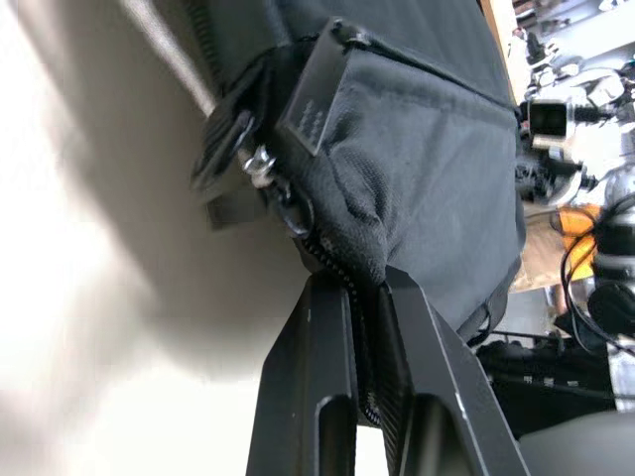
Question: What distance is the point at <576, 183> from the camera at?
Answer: Roughly 389 mm from the viewpoint.

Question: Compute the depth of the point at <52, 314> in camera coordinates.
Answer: 89 mm from the camera.

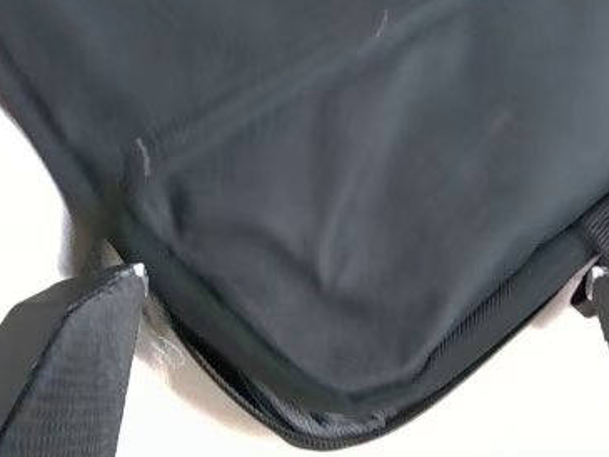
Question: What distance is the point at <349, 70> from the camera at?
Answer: Roughly 221 mm from the viewpoint.

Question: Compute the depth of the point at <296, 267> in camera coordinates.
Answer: 191 mm from the camera.

